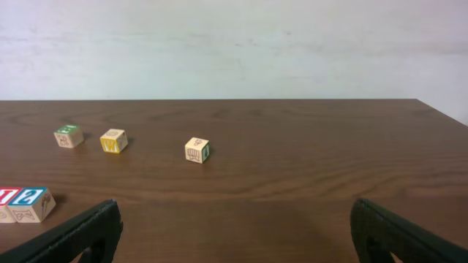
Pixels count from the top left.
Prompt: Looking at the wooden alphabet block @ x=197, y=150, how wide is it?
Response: Around 4.0 centimeters

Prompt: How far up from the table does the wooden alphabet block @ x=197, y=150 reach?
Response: Around 3.1 centimeters

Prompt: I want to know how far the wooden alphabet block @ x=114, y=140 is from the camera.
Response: Around 39.2 centimeters

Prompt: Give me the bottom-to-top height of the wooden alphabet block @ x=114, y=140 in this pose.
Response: Around 3.1 centimeters

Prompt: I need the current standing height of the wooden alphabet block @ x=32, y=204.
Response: Around 3.0 centimeters

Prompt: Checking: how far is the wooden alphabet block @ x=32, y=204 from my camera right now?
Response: Around 27.1 centimeters

